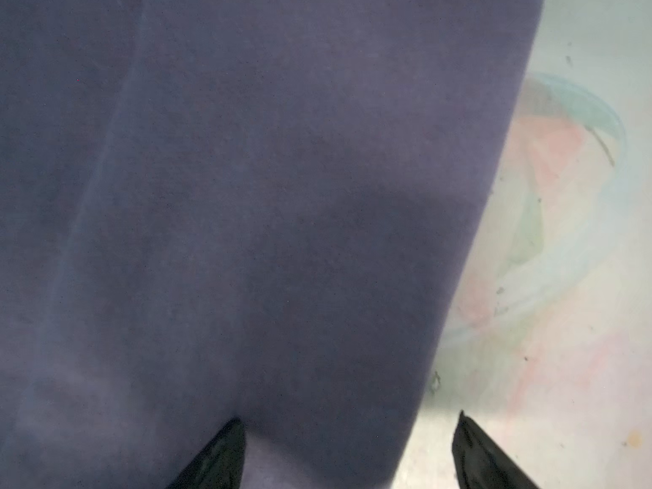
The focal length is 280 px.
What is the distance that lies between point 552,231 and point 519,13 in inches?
2.88

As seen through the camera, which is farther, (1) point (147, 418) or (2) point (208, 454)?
(1) point (147, 418)

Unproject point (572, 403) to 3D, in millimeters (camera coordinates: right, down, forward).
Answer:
(95, 57, 98)

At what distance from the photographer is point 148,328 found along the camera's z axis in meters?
0.099

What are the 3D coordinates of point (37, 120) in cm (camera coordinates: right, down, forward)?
(-9.2, -3.8, 10.2)

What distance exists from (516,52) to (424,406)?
0.124 metres

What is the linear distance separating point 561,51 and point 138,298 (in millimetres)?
167

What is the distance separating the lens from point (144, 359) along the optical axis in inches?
3.93

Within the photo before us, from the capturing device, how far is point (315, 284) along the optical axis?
98mm

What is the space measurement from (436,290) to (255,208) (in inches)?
2.68

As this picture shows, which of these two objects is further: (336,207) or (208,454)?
(336,207)

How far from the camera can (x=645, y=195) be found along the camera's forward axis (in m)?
0.096

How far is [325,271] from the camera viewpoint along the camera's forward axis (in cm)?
9.8

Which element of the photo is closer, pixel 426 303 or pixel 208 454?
pixel 208 454

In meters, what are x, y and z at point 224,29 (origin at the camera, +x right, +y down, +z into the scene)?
(-0.033, -0.066, 0.099)

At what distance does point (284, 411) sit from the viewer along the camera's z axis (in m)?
0.098

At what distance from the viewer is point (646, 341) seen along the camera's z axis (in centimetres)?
9.7

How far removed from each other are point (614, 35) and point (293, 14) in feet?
0.376

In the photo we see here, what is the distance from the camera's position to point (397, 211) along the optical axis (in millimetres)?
97

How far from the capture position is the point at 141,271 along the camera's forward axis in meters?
0.098

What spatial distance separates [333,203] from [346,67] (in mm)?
44
